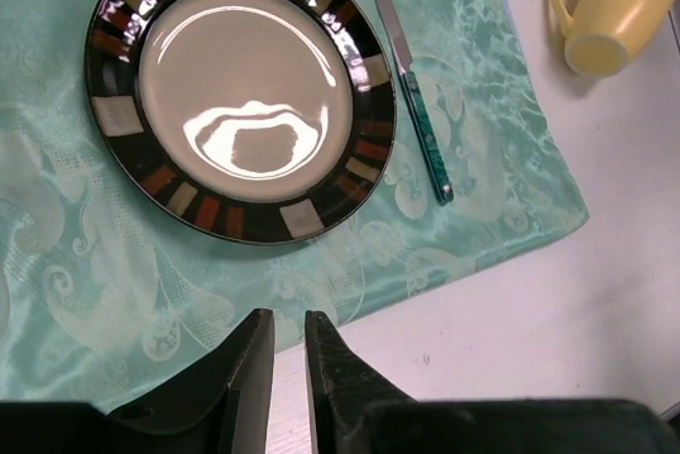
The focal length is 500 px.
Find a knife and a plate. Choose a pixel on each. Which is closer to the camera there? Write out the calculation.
Knife: pixel (401, 52), depth ≈ 41.8 cm
Plate: pixel (239, 80), depth ≈ 35.3 cm
Comparison: 35.3 < 41.8
Answer: plate
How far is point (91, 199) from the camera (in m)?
0.308
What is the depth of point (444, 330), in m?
0.415
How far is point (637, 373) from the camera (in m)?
0.504
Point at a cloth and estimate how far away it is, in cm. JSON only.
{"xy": [51, 283], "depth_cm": 29.6}
